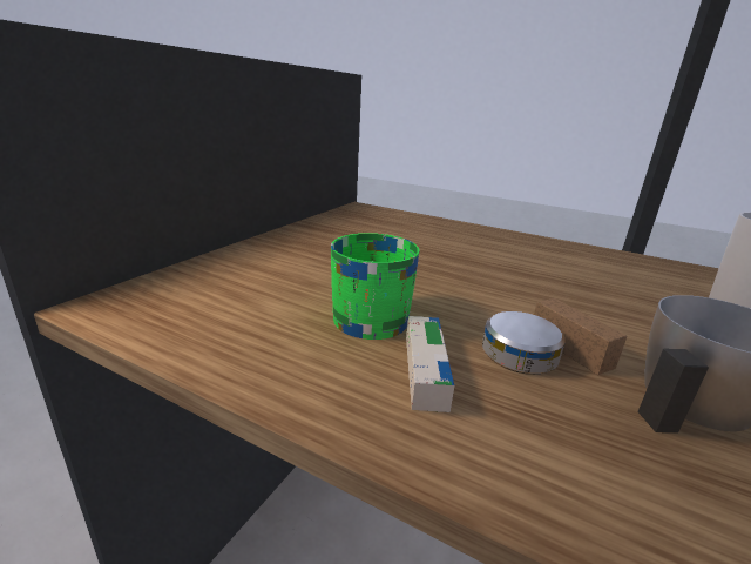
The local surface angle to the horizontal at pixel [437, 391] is 90 degrees.
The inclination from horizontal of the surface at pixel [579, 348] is 90 degrees.
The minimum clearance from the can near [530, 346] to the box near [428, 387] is 52 mm.
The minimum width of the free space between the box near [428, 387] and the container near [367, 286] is 11 mm.
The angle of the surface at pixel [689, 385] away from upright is 0 degrees.
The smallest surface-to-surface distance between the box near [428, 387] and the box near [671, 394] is 182 mm.
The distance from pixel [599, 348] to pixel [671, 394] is 91 mm.
